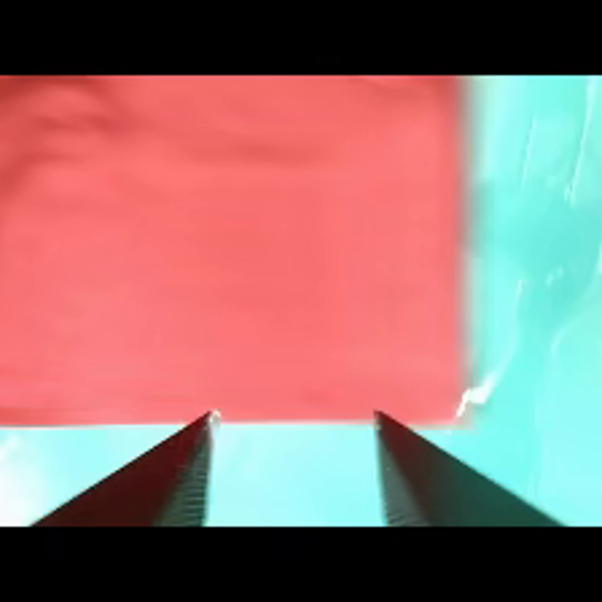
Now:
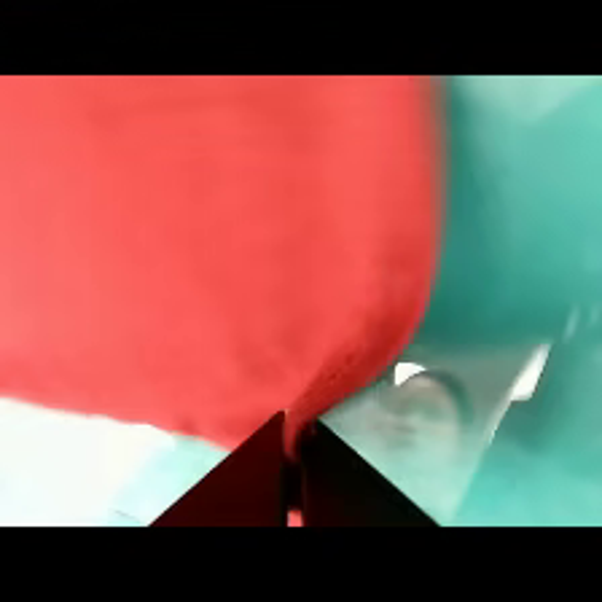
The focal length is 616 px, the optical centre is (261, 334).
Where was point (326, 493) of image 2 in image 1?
on the gripper
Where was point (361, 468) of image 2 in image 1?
on the gripper
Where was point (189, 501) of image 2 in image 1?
on the gripper
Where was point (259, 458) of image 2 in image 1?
on the gripper
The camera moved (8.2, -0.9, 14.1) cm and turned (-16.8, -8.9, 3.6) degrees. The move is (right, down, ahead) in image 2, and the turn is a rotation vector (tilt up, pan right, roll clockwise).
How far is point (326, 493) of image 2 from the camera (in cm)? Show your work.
Match in image 1: it moves with the camera, so can't triangulate
Estimated depth ≈ 11.7 cm
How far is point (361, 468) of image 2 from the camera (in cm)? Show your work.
Match in image 1: it moves with the camera, so can't triangulate
Estimated depth ≈ 12.7 cm
